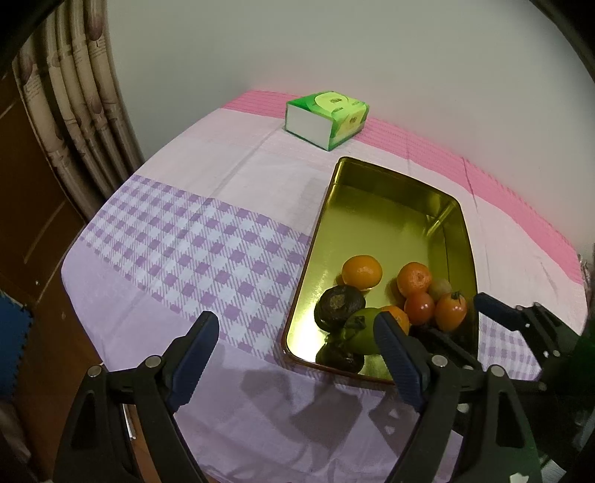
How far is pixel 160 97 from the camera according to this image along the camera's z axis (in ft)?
1.871

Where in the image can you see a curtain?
(78, 93)

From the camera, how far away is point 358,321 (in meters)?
0.152

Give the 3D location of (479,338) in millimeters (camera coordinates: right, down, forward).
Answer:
(218, 102, 194)

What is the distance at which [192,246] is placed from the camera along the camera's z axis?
9.07 inches

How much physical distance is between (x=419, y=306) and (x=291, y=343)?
117mm

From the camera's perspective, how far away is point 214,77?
0.478 m

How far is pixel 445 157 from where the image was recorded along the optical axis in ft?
1.297

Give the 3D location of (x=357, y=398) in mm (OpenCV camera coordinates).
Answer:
(53, 127, 165)

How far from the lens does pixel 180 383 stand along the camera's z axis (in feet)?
0.215

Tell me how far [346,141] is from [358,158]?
0.170 feet

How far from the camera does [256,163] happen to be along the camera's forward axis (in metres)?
0.309

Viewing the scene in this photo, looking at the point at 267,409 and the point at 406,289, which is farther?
the point at 406,289

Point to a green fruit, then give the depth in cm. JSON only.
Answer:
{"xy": [363, 331], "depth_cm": 14.8}

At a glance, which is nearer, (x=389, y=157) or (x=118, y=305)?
(x=118, y=305)

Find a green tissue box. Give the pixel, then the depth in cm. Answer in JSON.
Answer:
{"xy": [327, 119], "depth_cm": 30.1}

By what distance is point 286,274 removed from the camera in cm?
22.4

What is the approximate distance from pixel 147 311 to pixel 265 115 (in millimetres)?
403

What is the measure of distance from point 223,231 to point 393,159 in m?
0.311

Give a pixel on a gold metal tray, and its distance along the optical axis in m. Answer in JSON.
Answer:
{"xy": [376, 186], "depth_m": 0.279}
